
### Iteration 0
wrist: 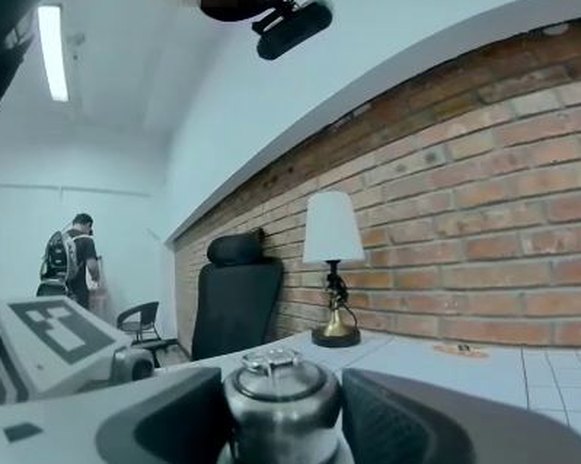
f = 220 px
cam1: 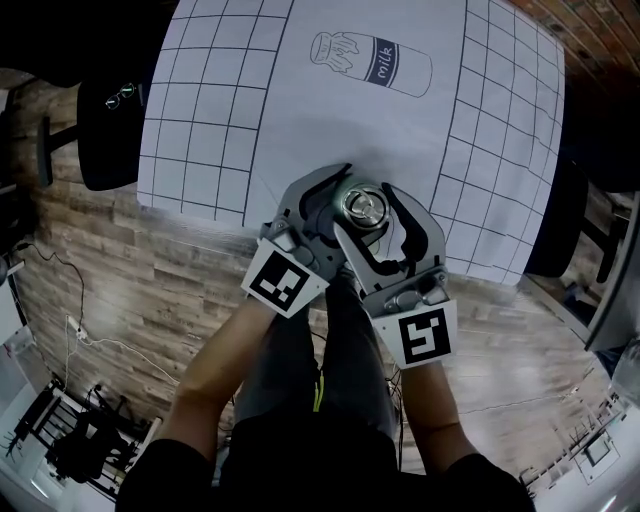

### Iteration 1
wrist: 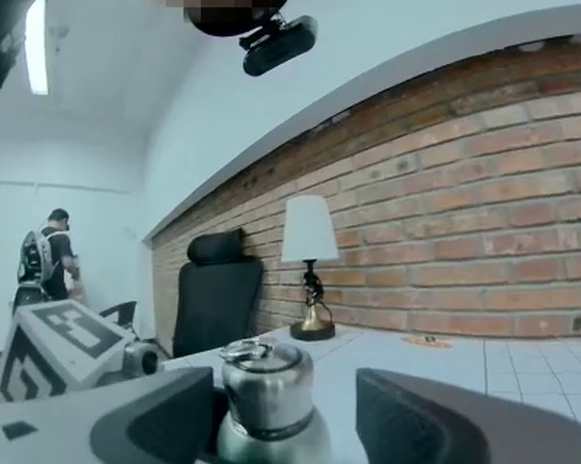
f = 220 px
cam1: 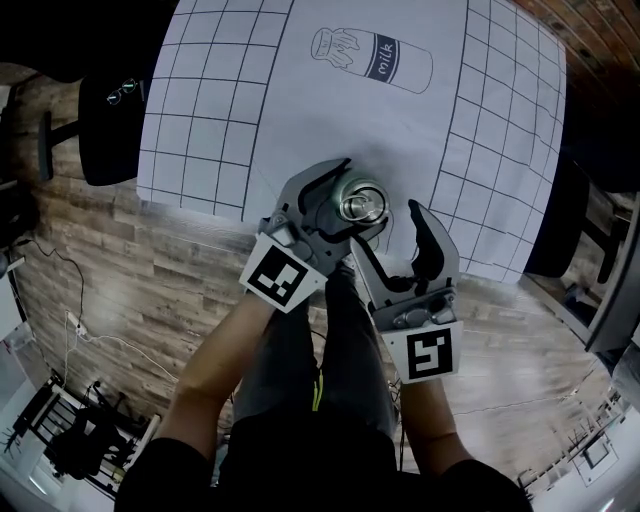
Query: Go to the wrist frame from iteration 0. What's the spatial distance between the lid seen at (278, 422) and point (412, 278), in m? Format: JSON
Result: {"result_m": 0.543}
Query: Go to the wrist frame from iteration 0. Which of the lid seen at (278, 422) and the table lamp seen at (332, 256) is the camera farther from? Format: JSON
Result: {"result": "table lamp"}

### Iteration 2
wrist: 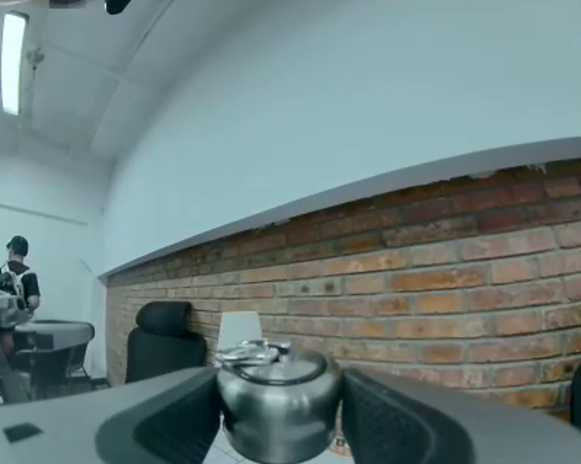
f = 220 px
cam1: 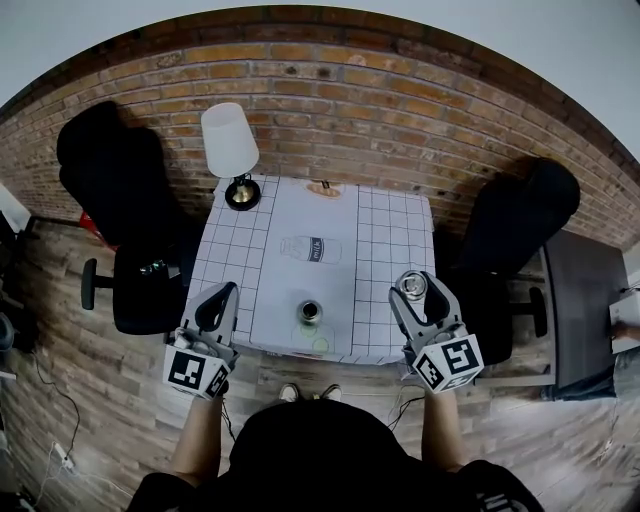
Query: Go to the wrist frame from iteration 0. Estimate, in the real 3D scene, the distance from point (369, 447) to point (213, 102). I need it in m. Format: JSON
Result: {"result_m": 1.875}
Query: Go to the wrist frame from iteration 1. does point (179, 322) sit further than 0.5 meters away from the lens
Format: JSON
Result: {"result": true}
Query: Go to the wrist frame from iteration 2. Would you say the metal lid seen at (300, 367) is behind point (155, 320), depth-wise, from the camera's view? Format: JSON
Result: {"result": false}
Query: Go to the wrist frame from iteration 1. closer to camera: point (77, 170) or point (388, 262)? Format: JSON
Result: {"result": "point (388, 262)"}
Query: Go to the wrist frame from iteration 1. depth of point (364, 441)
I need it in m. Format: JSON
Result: {"result_m": 0.065}
